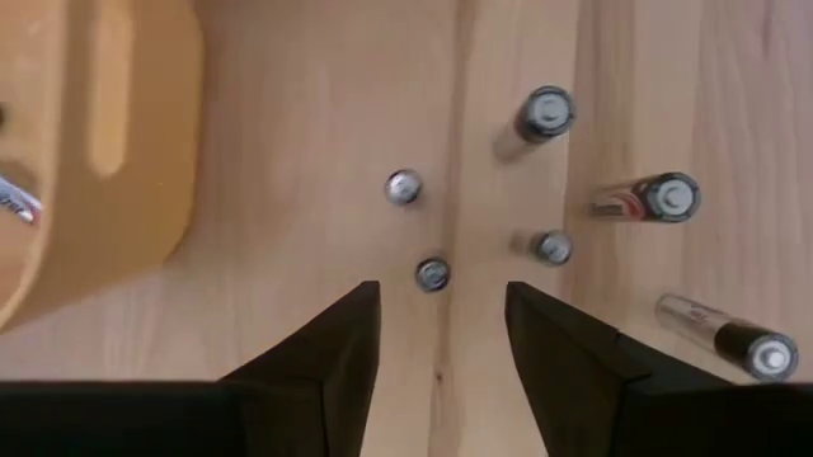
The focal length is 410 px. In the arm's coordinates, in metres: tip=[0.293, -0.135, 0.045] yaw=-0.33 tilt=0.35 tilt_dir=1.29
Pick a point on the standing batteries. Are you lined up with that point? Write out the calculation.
Standing batteries: at (432, 274)
Going straight down, the gripper lands at: (438, 282)
Gap right in the image ≈ -0.003 m
Gap up in the image ≈ 0.003 m
Image right, in the arm's axes = (cos(yaw), sin(yaw)) = (cos(-0.33), sin(-0.33)) = (0.946, -0.324)
Image up, in the arm's axes = (-sin(yaw), cos(yaw)) = (0.324, 0.946)
Move = gap right × image right + gap up × image up = -0.003 × (0.946, -0.324) + 0.003 × (0.324, 0.946) = (-0.002, 0.004) m
New position = tip + move = (0.293, -0.135) + (-0.002, 0.004) = (0.291, -0.131) m
Distance to move = √((-0.002)² + 0.004²) = 0.004 m
Lined up (within 0.02 m)? 0.004 < 0.02, so yes
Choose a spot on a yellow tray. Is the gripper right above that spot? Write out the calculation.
Yellow tray: at (114, 165)
Going straight down, the gripper lands at: (438, 282)
Gap right in the image ≈ -0.097 m
Gap up in the image ≈ 0.039 m
Image right, in the arm's axes = (cos(yaw), sin(yaw)) = (cos(-0.33), sin(-0.33)) = (0.946, -0.324)
Image up, in the arm's axes = (-sin(yaw), cos(yaw)) = (0.324, 0.946)
Move = gap right × image right + gap up × image up = -0.097 × (0.946, -0.324) + 0.039 × (0.324, 0.946) = (-0.079, 0.068) m
New position = tip + move = (0.293, -0.135) + (-0.079, 0.068) = (0.214, -0.067) m
Distance to move = √((-0.079)² + 0.068²) = 0.104 m
Lined up (within 0.02 m)? 0.104 ≥ 0.02, so no
